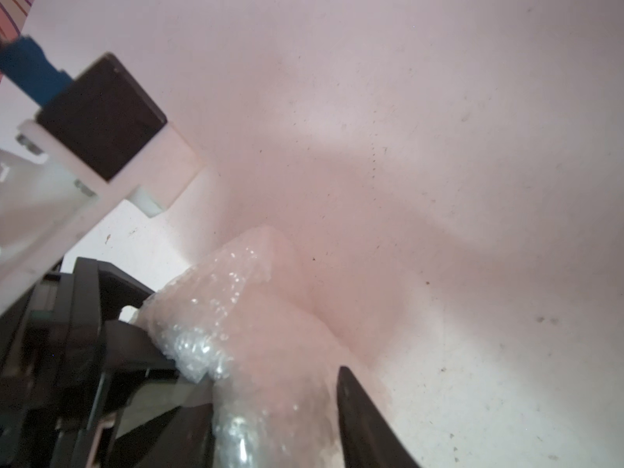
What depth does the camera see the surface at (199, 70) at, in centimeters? 22.6 cm
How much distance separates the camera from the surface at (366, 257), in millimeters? 177 mm
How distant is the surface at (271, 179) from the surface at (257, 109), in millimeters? 57 mm
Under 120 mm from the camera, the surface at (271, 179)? no
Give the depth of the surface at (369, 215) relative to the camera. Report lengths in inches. 7.1 in
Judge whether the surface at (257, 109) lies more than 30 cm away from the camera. no
